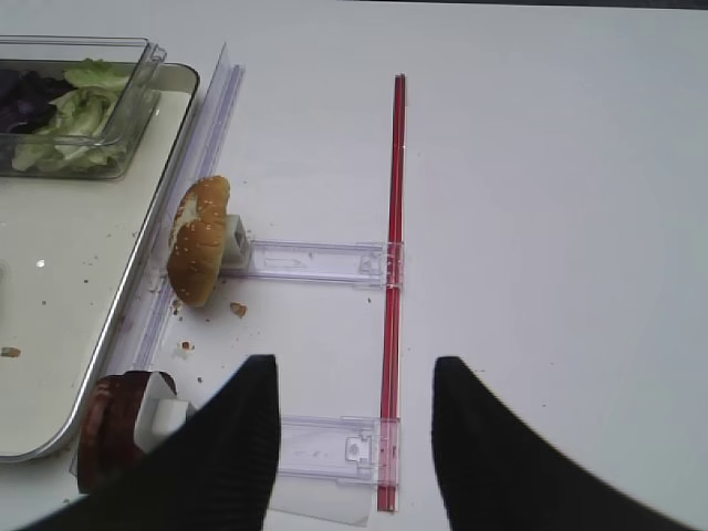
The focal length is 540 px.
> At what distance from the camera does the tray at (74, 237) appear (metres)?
0.420 metres
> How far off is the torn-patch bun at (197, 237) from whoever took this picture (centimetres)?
33.4 centimetres
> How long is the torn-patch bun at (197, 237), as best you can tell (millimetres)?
84 millimetres
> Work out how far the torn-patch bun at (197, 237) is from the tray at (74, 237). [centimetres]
14.7 centimetres
